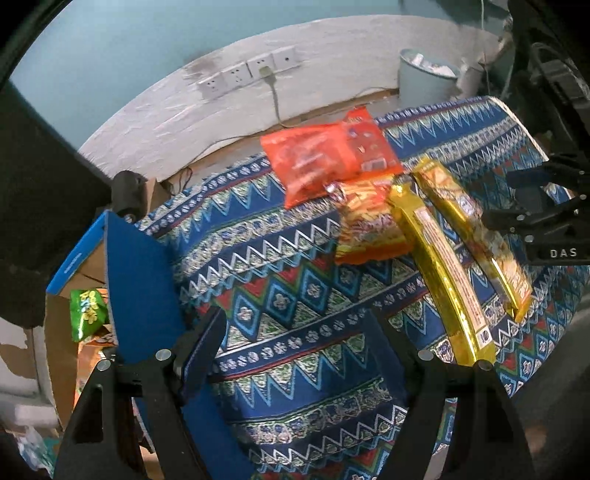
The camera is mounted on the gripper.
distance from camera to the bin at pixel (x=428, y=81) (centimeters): 49.3
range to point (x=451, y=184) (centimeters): 20.6
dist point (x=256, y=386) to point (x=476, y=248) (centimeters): 26.7
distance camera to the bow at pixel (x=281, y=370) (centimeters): Bow not visible
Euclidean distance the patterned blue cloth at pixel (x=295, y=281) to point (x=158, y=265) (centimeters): 16.4
